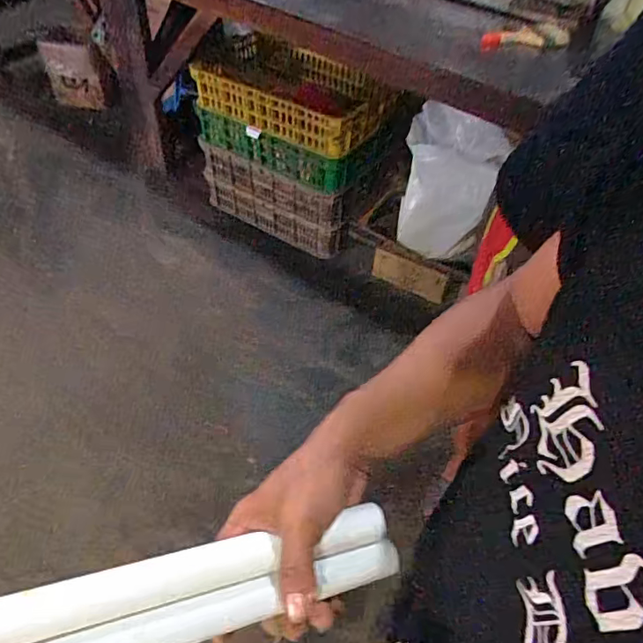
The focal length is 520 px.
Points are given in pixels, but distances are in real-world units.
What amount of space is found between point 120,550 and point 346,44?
4.724ft

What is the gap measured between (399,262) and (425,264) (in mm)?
84

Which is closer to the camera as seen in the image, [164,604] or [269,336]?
[164,604]

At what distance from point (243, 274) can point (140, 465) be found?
0.72 metres

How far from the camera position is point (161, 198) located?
6.117ft

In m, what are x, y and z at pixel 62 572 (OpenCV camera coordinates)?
(-0.620, 0.601, 1.243)

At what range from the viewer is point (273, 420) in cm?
154.0

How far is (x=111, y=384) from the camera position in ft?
4.70

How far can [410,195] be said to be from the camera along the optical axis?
4.609ft

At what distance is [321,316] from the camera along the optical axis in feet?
5.49

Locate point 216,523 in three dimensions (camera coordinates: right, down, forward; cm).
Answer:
(-28.0, 53.9, 138.7)

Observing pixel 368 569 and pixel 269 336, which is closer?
pixel 368 569

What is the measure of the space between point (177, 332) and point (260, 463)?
1.578ft

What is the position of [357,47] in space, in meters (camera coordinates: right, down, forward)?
(0.094, -0.723, 1.371)

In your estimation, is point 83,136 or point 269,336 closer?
point 269,336

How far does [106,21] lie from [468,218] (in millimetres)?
1392

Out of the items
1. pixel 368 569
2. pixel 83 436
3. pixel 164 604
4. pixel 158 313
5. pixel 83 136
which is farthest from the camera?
pixel 83 136

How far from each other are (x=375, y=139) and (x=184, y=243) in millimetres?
786

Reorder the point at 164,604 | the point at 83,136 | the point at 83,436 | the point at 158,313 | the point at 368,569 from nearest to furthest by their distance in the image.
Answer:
1. the point at 164,604
2. the point at 368,569
3. the point at 83,436
4. the point at 158,313
5. the point at 83,136

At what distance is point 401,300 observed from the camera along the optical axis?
1667 mm

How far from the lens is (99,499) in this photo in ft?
4.42

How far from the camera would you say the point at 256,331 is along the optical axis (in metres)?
1.65

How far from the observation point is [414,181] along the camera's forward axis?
1386mm
